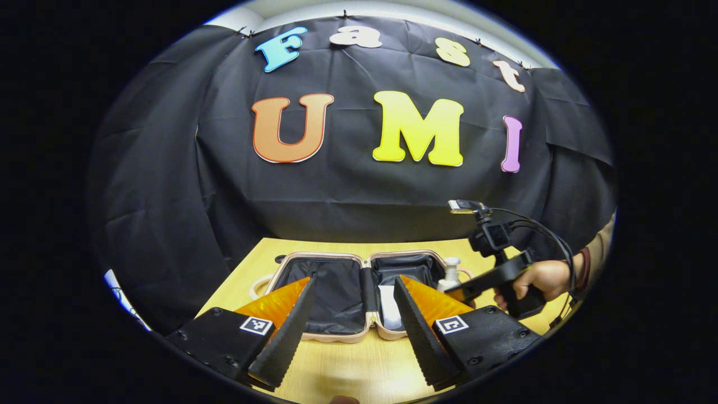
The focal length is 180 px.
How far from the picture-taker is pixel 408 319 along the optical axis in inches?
3.55

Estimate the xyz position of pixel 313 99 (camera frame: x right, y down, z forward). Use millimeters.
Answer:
(-151, -401, 487)

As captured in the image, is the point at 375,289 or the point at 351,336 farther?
the point at 375,289

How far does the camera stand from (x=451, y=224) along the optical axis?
624mm

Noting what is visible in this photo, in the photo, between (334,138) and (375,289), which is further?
(334,138)

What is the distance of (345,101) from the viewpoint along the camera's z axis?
1.617 feet

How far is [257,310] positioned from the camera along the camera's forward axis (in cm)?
7.9

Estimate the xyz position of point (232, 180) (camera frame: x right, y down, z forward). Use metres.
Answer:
(-0.461, -0.097, 0.531)

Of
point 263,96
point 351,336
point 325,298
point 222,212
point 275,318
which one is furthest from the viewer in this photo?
point 222,212

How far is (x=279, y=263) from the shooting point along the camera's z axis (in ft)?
1.58

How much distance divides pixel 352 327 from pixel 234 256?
0.66 meters

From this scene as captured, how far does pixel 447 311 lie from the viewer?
81 mm

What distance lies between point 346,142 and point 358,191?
0.602 feet

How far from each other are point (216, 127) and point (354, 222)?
2.234 ft

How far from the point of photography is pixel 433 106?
0.49m

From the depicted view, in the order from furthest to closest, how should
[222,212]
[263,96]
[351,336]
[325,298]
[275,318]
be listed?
[222,212] → [263,96] → [325,298] → [351,336] → [275,318]

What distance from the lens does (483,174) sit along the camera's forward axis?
554 mm

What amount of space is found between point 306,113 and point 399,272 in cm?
63.3

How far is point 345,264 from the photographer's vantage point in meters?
0.44

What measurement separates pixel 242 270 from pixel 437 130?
2.608 feet

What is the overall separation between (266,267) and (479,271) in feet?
2.21

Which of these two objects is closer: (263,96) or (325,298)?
(325,298)

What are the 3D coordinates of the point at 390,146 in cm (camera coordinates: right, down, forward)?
(10.2, -21.0, 53.2)
